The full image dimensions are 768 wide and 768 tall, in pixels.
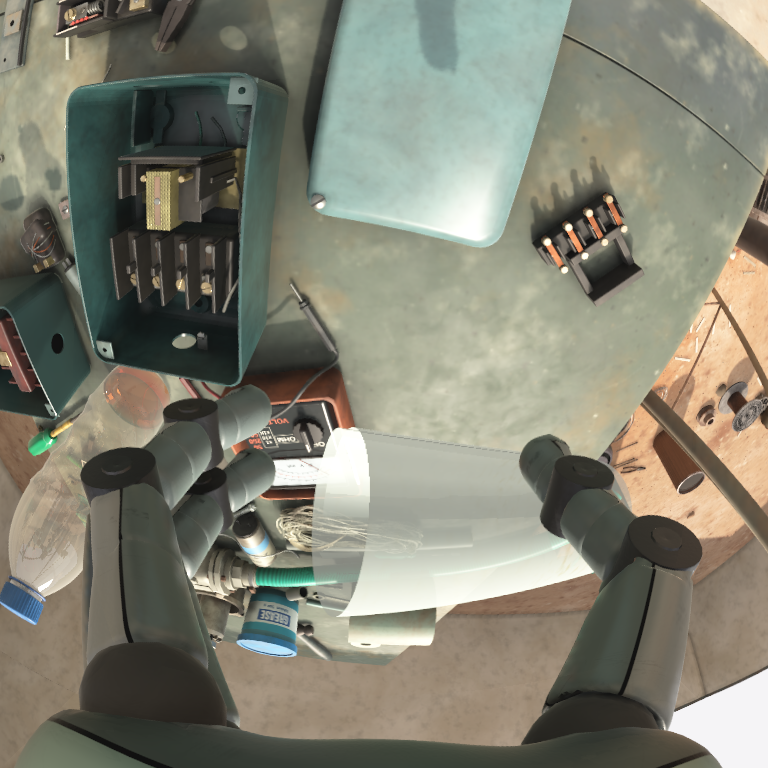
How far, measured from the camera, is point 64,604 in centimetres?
181.8

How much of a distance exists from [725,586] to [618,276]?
4.150 meters

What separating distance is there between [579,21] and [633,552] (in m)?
0.283

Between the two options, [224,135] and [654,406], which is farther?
[654,406]

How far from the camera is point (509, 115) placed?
16.3 cm

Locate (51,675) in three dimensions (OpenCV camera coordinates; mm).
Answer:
(-2150, 1885, 1400)

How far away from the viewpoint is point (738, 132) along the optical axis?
0.563ft

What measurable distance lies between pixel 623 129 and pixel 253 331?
11.29 inches

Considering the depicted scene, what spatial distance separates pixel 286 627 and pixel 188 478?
62.4 centimetres

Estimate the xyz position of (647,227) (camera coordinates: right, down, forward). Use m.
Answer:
(0.196, -0.116, 0.233)

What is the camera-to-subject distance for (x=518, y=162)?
179 millimetres

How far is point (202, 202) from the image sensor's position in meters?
0.204

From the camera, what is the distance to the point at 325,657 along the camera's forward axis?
84.5 cm

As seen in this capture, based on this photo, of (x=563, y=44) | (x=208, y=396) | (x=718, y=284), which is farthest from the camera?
(x=718, y=284)

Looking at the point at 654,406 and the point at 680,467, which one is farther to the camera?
the point at 680,467

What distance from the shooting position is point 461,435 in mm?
363

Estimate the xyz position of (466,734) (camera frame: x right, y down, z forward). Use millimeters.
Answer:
(543, 2308, 1849)

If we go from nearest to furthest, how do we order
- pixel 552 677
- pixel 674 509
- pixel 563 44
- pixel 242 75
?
pixel 242 75 → pixel 563 44 → pixel 674 509 → pixel 552 677

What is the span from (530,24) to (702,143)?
17.0cm

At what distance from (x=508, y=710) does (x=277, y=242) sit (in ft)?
10.164

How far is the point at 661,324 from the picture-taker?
282 millimetres

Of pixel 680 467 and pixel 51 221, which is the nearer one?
pixel 51 221

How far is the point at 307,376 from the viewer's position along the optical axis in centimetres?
30.8
